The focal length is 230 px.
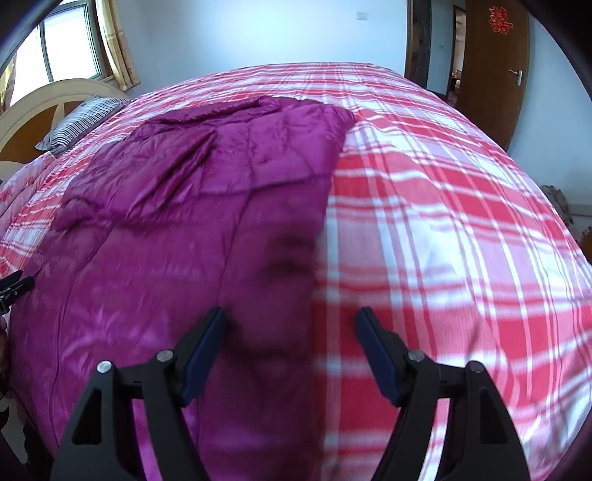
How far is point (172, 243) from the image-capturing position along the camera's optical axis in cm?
14.7

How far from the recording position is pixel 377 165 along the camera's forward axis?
0.20 m

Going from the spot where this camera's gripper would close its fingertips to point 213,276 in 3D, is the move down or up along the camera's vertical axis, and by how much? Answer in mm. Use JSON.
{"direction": "up", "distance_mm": 22}

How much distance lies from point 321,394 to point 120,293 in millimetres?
141

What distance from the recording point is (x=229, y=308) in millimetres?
117

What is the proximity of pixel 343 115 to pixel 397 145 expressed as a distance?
0.08 metres

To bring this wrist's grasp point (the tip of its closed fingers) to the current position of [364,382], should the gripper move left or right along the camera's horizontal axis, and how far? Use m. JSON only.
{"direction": "right", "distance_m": 0.036}

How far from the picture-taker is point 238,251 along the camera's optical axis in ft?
0.45

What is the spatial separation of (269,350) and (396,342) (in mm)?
59

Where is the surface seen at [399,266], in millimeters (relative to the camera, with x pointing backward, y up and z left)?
(-131, -9, -69)

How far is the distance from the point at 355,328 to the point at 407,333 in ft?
0.10

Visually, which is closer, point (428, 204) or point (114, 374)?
point (114, 374)

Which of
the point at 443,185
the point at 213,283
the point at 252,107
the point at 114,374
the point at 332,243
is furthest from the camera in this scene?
the point at 252,107

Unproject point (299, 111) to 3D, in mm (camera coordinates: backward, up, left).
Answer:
(-239, 171, -12)

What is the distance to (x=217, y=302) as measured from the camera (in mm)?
120

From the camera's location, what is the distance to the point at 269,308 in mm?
116

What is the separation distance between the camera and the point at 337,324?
116 mm

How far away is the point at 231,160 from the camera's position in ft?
0.63

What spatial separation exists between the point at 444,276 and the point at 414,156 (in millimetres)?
155

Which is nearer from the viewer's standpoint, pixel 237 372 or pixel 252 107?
pixel 237 372

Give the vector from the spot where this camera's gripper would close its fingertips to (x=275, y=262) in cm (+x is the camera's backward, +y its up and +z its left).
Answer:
(-0.3, 3.1, 0.9)

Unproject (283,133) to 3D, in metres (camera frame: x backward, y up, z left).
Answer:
(-0.211, 0.123, 0.006)

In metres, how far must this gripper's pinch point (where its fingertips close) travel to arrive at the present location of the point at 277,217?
0.06

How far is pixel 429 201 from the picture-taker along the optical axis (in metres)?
0.16

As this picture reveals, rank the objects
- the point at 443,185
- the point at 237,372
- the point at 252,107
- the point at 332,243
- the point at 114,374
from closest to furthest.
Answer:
the point at 114,374 → the point at 237,372 → the point at 332,243 → the point at 443,185 → the point at 252,107

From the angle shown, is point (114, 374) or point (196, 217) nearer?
point (114, 374)

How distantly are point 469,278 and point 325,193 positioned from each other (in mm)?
124
